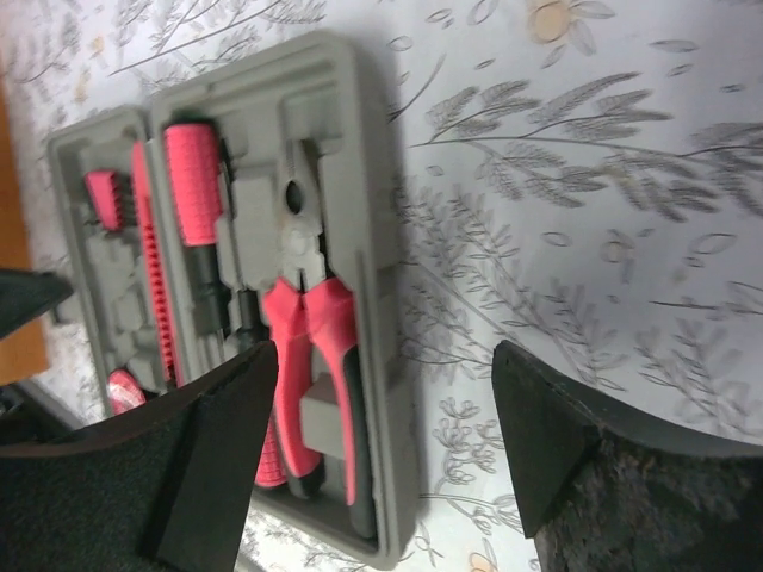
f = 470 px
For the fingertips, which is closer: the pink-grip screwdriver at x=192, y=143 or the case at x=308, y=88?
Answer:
The case
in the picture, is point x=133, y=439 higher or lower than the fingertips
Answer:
Lower
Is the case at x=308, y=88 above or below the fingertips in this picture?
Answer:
Above
